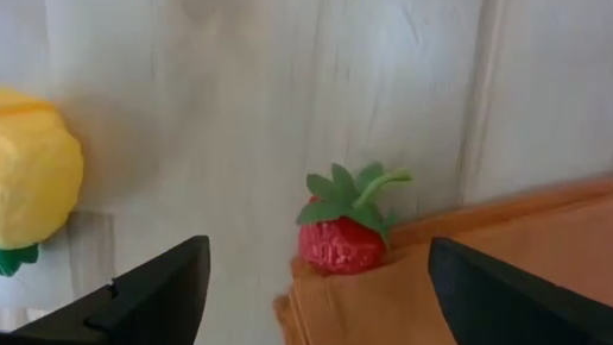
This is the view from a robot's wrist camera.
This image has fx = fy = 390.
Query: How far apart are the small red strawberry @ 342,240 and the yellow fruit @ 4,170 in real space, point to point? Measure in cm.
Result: 11.2
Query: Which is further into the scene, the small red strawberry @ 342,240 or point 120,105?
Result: point 120,105
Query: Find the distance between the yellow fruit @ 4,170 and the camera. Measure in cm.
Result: 11.7
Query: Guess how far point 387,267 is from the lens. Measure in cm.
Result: 14.1
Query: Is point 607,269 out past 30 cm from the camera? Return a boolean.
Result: False
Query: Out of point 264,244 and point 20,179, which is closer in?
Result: point 20,179
